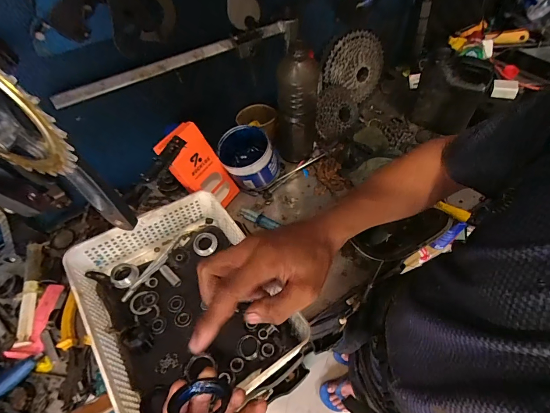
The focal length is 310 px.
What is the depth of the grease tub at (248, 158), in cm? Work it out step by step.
Edges: (231, 128), (267, 187)
True span ≈ 14.4 cm
Span in pixels = √((267 - 231)² + (187 - 128)²) = 69 px
Depth = focal length · true span / span in pixels = 310 · 14.4 / 69 = 64.7 cm
